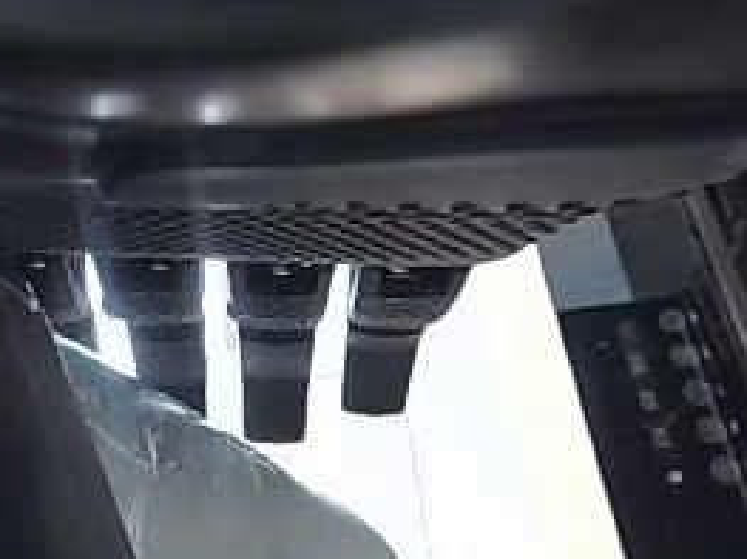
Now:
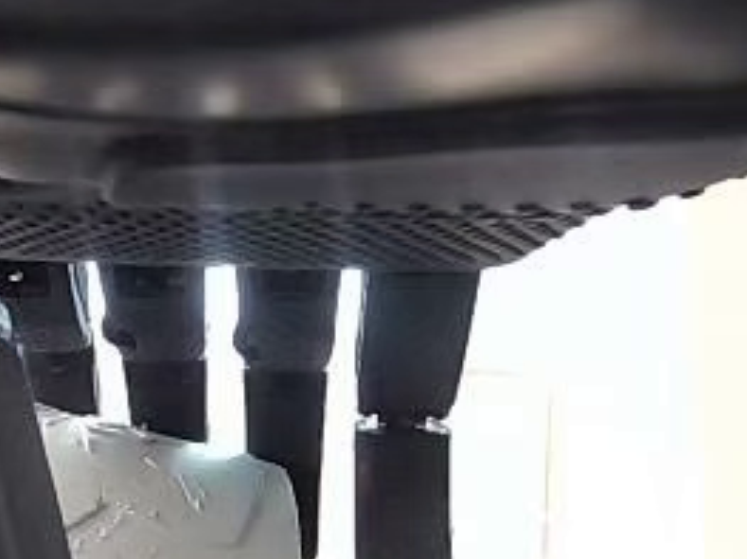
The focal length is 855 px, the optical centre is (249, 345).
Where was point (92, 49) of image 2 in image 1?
on the gripper
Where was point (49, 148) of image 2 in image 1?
on the gripper
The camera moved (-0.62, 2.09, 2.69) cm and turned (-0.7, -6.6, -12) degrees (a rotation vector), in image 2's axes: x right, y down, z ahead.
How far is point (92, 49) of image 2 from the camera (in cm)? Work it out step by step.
Same point in image 1: it moves with the camera, so can't triangulate
Depth by eye ≈ 5.5 cm
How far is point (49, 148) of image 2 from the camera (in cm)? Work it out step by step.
Same point in image 1: it moves with the camera, so can't triangulate
Depth by eye ≈ 6.3 cm
